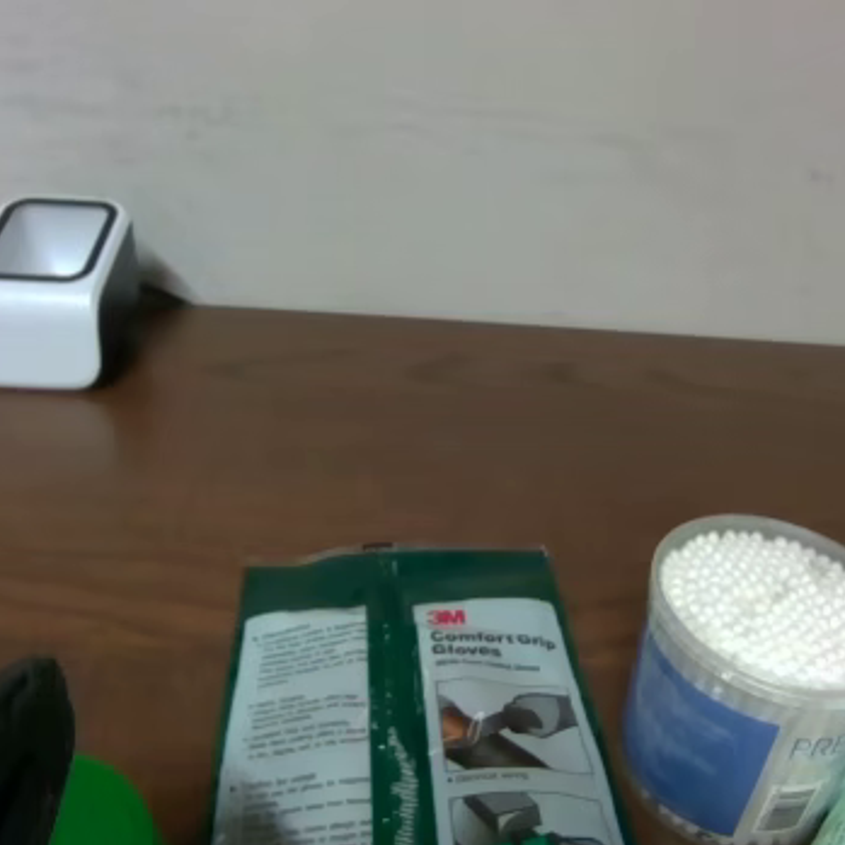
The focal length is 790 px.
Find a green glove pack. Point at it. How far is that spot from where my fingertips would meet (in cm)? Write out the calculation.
Where the fingertips would meet: pixel (453, 721), depth ≈ 9.5 cm
Green glove pack: pixel (410, 761), depth ≈ 25.9 cm
Ahead = object depth − fingertip depth = 25.9 − 9.5 = 16.4 cm
Right of the fingertips ≈ -1.5 cm
Down from the fingertips ≈ 7.4 cm
Straight-line distance = √(ahead² + right² + down²) = √(16.4² + (-1.5)² + 7.4²) = 18.1 cm
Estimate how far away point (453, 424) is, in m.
0.483
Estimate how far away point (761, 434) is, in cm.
50.4
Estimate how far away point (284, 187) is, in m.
0.573
